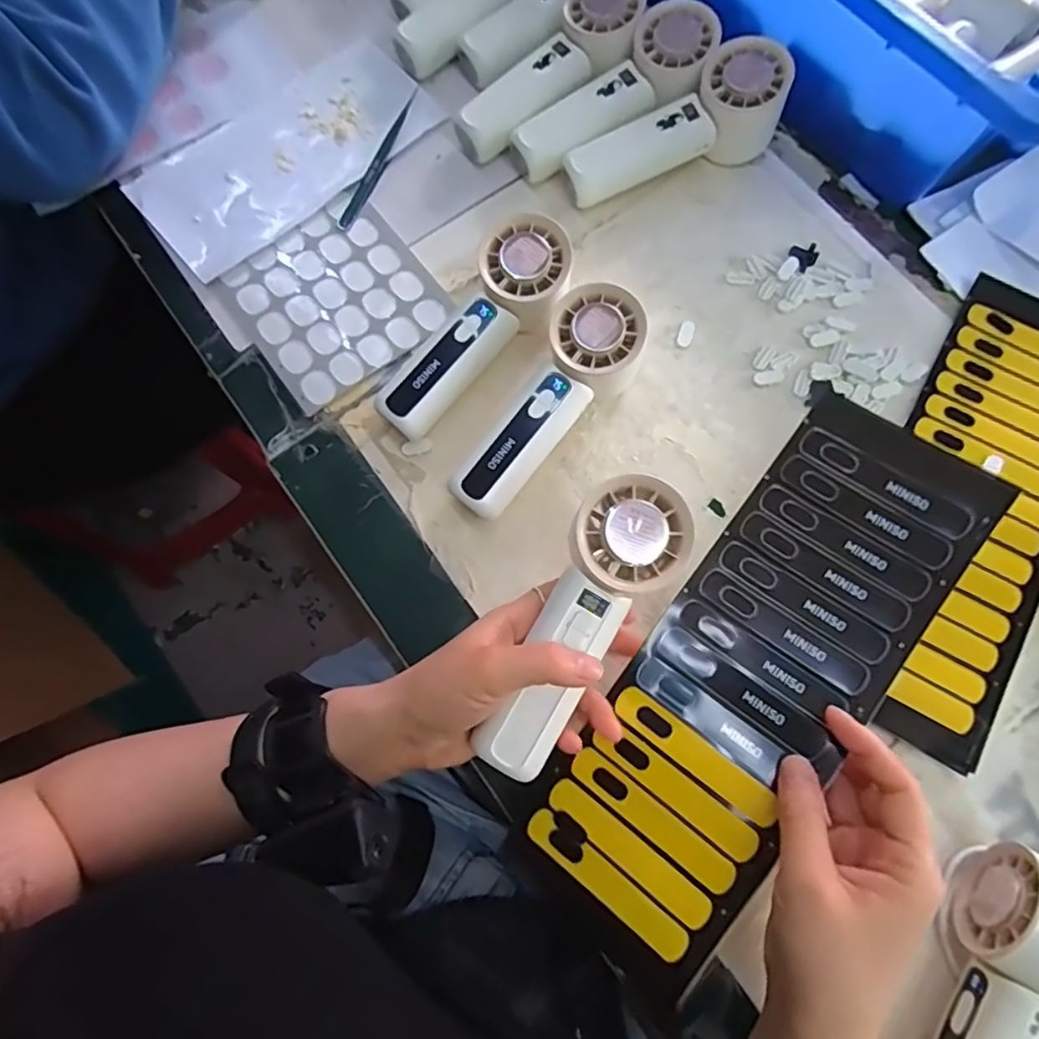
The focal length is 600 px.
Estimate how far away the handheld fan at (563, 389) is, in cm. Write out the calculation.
Edge pixels: (625, 290), (488, 519)
Actual size ~ 16.5 cm
Apparent size = sqrt((625 - 488)**2 + (519 - 290)**2) = 267 px
Depth = focal length * actual size / apparent size = 600 * 16.5 / 267 = 37.1 cm
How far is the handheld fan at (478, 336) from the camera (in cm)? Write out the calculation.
Edge pixels: (557, 222), (404, 436)
Actual size ~ 16.2 cm
Apparent size = sqrt((557 - 404)**2 + (436 - 222)**2) = 263 px
Depth = focal length * actual size / apparent size = 600 * 16.2 / 263 = 37.0 cm
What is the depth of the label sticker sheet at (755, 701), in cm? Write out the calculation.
Edge pixels: (922, 440), (588, 926)
Actual size ~ 30.5 cm
Apparent size = sqrt((922 - 588)**2 + (926 - 440)**2) = 590 px
Depth = focal length * actual size / apparent size = 600 * 30.5 / 590 = 31.0 cm
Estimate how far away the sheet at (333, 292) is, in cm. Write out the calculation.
Edge pixels: (261, 353), (407, 248)
Actual size ~ 12.5 cm
Apparent size = sqrt((407 - 261)**2 + (353 - 248)**2) = 180 px
Depth = focal length * actual size / apparent size = 600 * 12.5 / 180 = 41.7 cm
